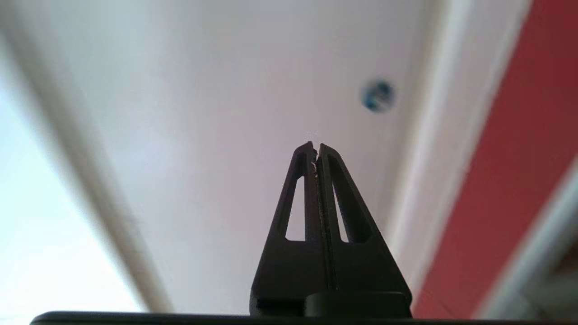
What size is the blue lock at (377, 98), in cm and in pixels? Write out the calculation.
Physical size ≈ 5.5 cm
Endpoints: (376, 112), (380, 79)
Size in pixels = √((380 - 376)² + (112 - 79)²) = 33 px
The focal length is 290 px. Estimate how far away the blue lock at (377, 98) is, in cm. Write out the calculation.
Distance from the camera = focal length × physical size / size in pixels = 290 × 5.5 / 33 = 48.3 cm
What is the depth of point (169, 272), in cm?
63.1
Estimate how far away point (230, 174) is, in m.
0.524
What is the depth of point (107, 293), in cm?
59.1
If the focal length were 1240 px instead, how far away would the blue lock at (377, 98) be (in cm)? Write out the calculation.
Distance from the camera = focal length × physical size / size in pixels = 1240 × 5.5 / 33 = 206.7 cm
